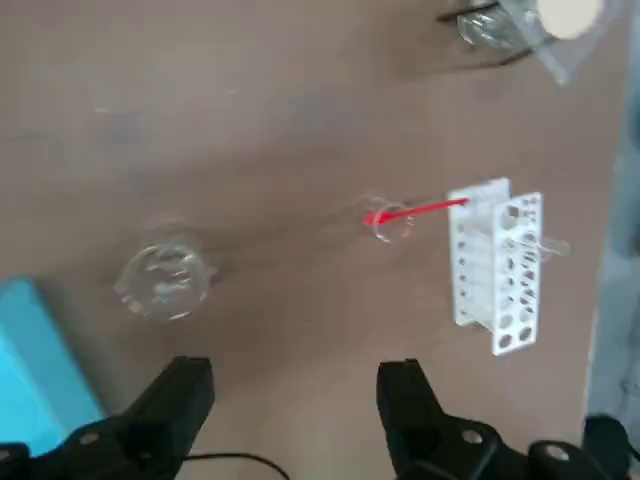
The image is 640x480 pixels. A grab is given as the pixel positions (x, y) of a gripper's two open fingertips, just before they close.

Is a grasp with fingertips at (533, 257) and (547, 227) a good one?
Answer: Yes

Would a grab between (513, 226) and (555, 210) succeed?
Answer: No

